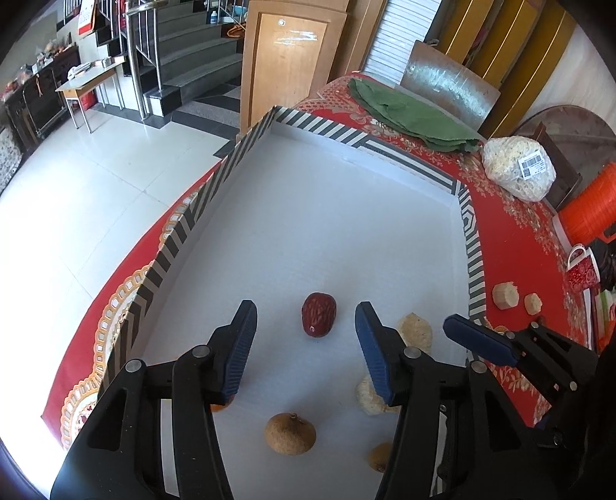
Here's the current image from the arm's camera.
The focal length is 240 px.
Prompt: If someone slid the white tray near (308, 215) over to the red date, would it travel up or down in the frame?
(1) up
(2) down
Response: (2) down

Prompt: Would the red date turn out too wide for fingers spreading to 0.009 metres?
(1) Yes
(2) No
Response: (1) Yes

